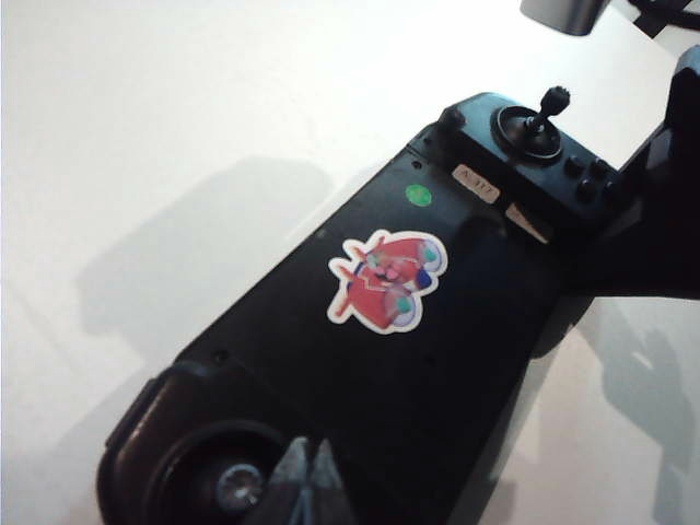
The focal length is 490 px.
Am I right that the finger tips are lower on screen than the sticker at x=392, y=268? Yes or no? Yes.
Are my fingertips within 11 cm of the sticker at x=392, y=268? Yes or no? Yes.
